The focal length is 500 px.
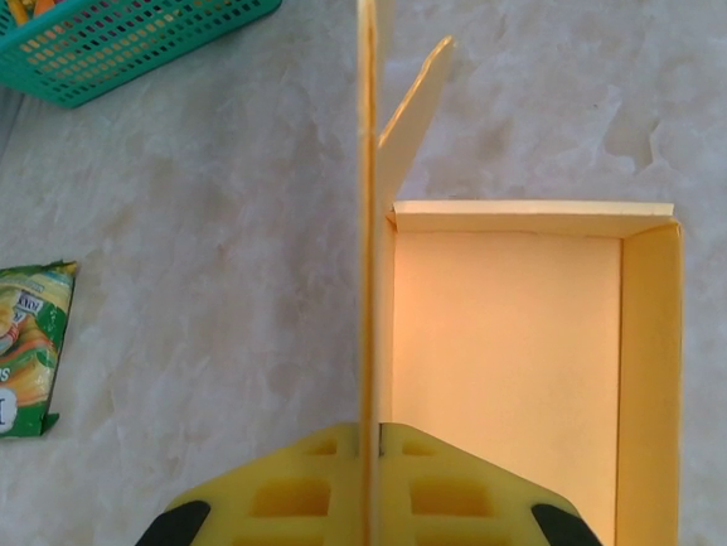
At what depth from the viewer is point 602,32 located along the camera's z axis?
1.013 ft

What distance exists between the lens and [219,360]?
343mm

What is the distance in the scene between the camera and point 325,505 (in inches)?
2.79

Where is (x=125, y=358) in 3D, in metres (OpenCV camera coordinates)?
(-0.183, 0.066, 0.380)

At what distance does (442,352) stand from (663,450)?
0.283ft

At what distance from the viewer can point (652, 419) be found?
181 mm

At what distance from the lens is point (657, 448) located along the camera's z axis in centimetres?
17.8

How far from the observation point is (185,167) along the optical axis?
430 mm

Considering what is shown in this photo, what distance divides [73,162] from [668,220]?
1.746ft

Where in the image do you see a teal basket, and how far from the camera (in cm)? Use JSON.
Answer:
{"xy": [136, 34], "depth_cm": 44.9}

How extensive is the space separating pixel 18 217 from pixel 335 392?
421 millimetres

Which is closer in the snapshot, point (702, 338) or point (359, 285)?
point (702, 338)

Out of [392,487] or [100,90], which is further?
[100,90]

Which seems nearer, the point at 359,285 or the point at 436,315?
the point at 436,315

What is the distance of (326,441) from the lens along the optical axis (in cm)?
8.3

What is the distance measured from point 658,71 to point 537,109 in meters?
0.069

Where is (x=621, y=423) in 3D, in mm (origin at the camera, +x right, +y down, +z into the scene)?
(103, 60, 195)

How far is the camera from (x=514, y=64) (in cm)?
32.8
